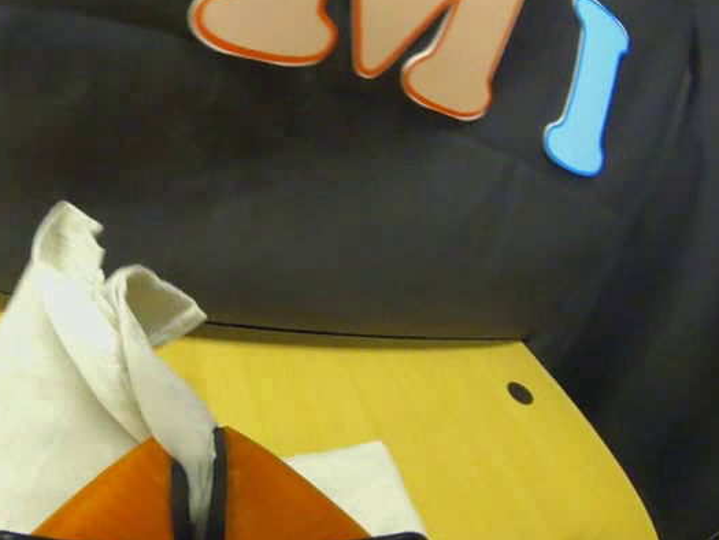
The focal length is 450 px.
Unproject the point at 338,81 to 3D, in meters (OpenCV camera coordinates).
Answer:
(-0.007, -0.172, 0.330)

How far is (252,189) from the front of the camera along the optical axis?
366 mm

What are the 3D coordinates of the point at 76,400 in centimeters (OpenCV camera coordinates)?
(-10.4, 6.1, 13.6)

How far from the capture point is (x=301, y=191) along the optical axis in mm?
387

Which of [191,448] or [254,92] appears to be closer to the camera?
[191,448]

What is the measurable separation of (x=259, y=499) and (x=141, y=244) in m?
0.32

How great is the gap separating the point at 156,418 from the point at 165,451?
0.01 m

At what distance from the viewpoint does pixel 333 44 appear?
30.6 centimetres

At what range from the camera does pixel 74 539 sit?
0.07 meters

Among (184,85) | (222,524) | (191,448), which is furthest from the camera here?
(184,85)

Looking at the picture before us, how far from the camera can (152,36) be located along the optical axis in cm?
24.7

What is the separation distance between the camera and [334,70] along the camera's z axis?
1.056ft

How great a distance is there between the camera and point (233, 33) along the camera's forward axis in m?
0.27

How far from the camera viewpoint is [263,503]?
9.8 cm

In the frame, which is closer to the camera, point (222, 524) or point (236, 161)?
point (222, 524)

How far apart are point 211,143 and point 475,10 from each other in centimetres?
28.3

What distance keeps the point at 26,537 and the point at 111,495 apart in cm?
3.1

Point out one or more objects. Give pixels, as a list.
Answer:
- trousers (70, 372)
